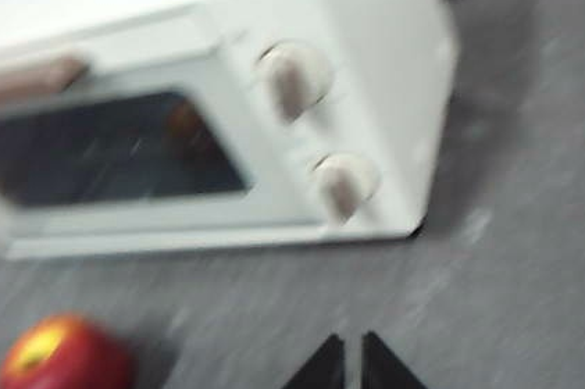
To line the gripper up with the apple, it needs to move 0.162 metres to the left.
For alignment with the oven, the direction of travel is left.
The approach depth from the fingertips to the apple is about 0.194 metres.
